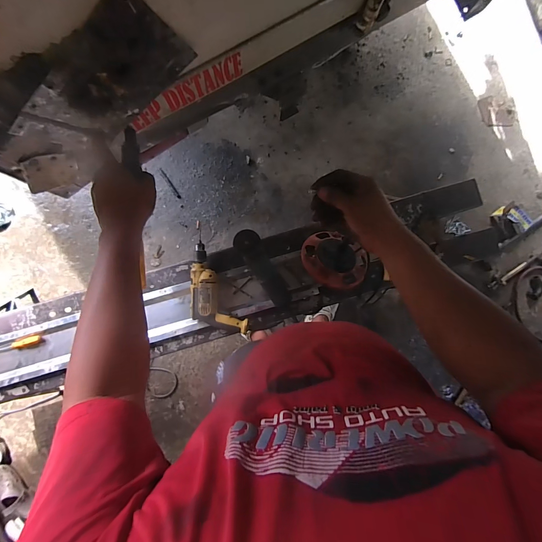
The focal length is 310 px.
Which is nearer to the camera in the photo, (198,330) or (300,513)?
(300,513)

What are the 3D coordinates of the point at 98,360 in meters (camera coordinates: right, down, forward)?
(-0.211, 0.109, 0.375)

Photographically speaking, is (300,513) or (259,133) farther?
(259,133)

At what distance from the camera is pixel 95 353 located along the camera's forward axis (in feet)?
1.24

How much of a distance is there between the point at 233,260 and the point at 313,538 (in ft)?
2.68

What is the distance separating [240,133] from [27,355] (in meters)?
1.22

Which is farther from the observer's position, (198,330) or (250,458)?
(198,330)

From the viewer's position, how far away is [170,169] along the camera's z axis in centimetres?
144.2

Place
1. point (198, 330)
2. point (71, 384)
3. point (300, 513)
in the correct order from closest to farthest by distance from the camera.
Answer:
point (300, 513) → point (71, 384) → point (198, 330)

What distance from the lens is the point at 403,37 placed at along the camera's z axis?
147.6 cm

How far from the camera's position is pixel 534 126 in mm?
1466

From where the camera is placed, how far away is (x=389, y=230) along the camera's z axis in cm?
45.0

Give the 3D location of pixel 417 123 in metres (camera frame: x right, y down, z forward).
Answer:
(0.692, -0.703, 1.483)

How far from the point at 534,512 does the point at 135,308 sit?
0.44 m

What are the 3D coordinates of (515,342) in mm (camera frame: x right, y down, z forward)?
(290, 84, 376)

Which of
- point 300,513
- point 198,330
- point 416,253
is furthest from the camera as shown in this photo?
point 198,330

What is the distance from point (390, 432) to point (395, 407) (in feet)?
0.12

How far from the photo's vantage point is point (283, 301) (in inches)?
38.57

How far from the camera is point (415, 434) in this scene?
10.28 inches

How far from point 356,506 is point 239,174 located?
4.628 ft

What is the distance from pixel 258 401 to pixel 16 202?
1.63 metres

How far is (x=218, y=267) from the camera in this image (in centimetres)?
96.9

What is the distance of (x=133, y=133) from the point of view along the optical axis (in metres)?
0.50
